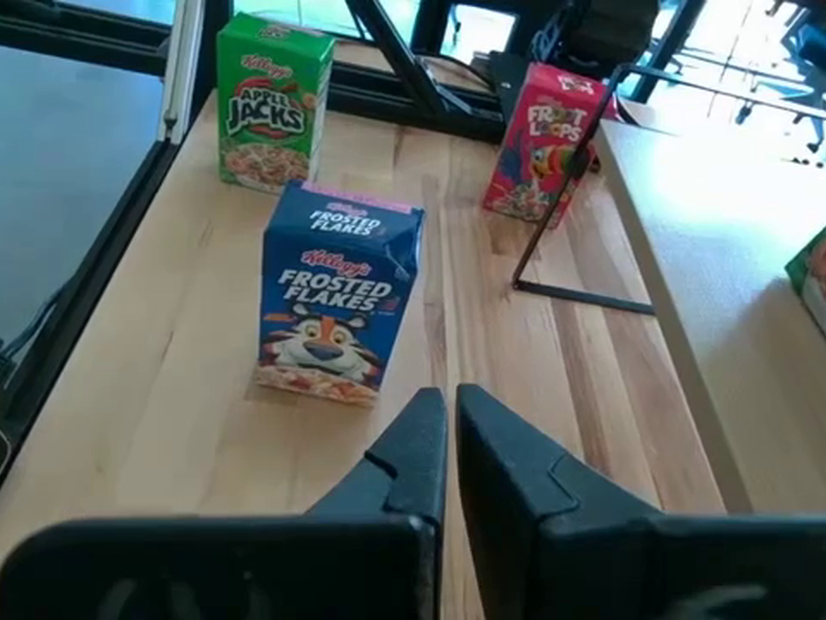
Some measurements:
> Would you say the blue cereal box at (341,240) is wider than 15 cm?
No.
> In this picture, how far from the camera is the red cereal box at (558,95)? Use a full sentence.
Seen from the camera, the red cereal box at (558,95) lies at a depth of 42.5 cm.
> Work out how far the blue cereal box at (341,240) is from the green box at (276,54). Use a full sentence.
Between the blue cereal box at (341,240) and the green box at (276,54), the distance is 19.9 cm.
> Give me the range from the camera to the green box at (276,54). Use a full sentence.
The green box at (276,54) sits 38.0 cm from the camera.
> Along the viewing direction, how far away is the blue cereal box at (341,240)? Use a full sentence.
From the viewpoint of this photo, the blue cereal box at (341,240) is 25.5 cm away.
